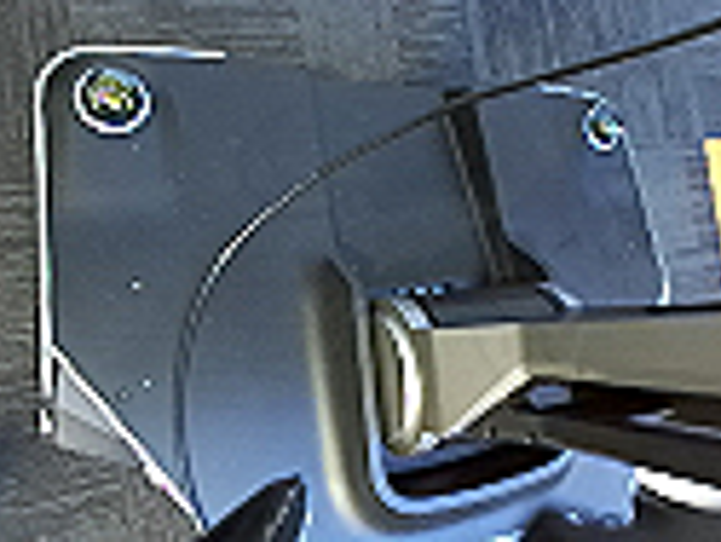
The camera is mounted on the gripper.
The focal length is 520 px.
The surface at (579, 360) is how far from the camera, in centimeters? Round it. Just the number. 25
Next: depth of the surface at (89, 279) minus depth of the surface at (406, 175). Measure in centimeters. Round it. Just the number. -17
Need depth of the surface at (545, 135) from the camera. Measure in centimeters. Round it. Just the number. 60
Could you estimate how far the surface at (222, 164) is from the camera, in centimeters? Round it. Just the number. 44
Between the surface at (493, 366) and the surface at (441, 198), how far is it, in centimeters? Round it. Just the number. 28
